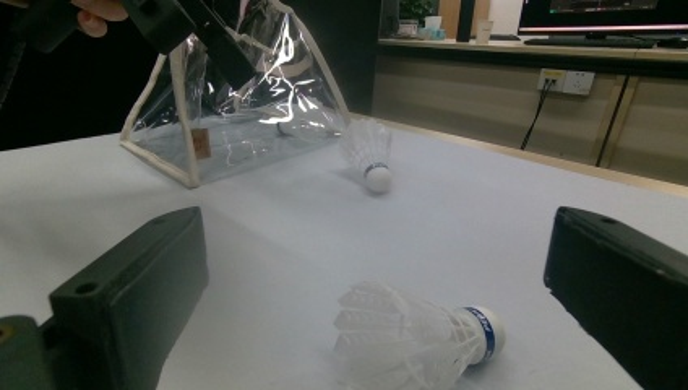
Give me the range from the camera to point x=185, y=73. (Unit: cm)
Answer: Approx. 35.1 cm.
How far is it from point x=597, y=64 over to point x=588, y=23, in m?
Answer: Approx. 0.306 m.
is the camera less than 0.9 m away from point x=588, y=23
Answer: No.
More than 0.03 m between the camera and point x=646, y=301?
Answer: Yes.
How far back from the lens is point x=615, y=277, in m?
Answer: Approx. 0.069 m.
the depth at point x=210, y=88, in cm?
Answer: Approx. 38.7 cm.
